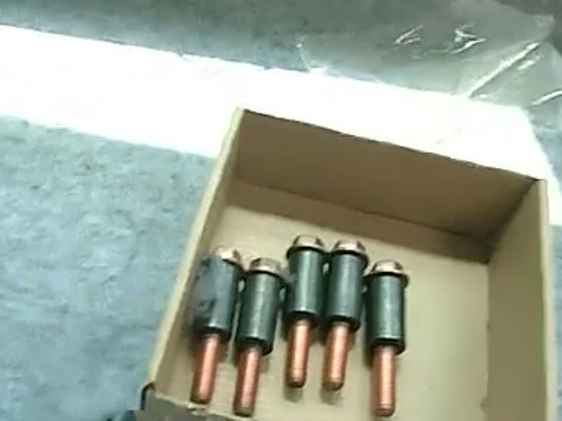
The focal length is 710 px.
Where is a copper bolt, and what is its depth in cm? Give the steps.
Position in the image: (385, 355)
Endpoints: (384, 346), (384, 417)
Size in the image = 417 - 346 = 71 px
True size ≈ 3.1 cm
Depth = focal length * true size / size in the image = 710 * 3.1 / 71 = 31.0 cm
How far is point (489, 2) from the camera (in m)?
0.429
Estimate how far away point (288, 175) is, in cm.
35.5
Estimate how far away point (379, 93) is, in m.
0.410
